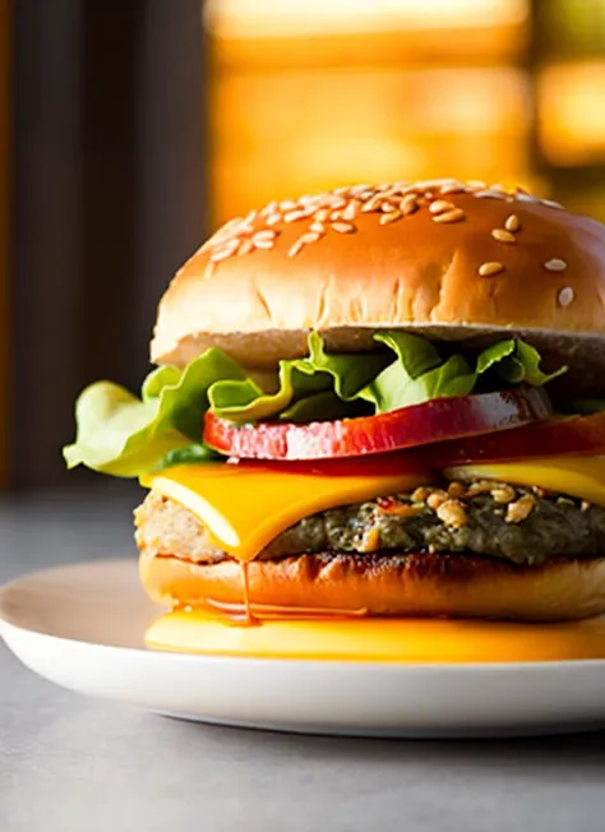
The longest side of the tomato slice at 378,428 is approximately 0.075m.
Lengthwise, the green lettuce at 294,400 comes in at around 0.115m.
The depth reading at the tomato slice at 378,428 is 0.458m.
